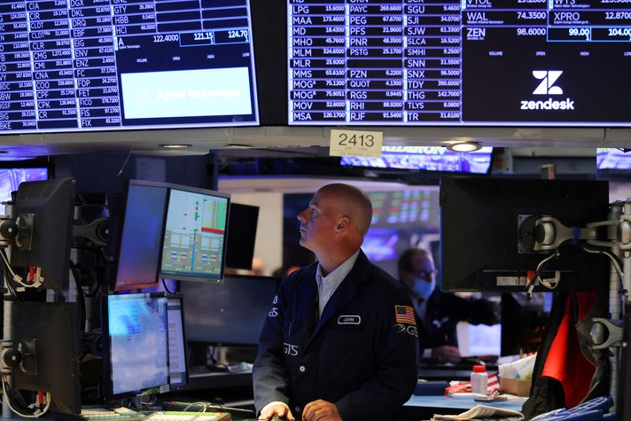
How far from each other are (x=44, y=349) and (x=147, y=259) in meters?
0.65

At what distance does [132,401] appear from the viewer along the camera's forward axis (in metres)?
3.75

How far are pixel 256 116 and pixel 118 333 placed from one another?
102cm

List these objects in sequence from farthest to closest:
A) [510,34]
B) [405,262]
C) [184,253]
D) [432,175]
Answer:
[405,262], [432,175], [184,253], [510,34]

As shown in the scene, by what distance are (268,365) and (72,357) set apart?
794mm

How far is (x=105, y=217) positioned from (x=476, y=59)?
162 cm

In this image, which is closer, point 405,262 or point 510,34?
point 510,34

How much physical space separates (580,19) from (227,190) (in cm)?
509

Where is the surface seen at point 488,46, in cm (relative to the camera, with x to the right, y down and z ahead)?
(62, -59, 323)

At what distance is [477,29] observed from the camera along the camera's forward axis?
3227 mm

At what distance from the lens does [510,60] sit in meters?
3.22

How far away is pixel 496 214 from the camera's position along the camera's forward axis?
3.20 metres

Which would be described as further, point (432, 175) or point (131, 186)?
point (432, 175)

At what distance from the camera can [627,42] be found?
10.5 ft

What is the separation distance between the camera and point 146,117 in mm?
3557

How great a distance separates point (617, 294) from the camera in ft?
10.1

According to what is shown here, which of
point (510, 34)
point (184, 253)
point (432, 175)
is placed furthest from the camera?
point (432, 175)

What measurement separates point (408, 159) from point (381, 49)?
290 cm

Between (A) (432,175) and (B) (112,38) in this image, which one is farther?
(A) (432,175)

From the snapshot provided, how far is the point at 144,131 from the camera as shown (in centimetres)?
357

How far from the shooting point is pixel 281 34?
11.0ft

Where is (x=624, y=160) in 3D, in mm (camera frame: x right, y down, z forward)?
(2038, -328, 5919)

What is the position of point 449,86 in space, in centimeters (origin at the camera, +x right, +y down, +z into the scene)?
(49, -45, 326)
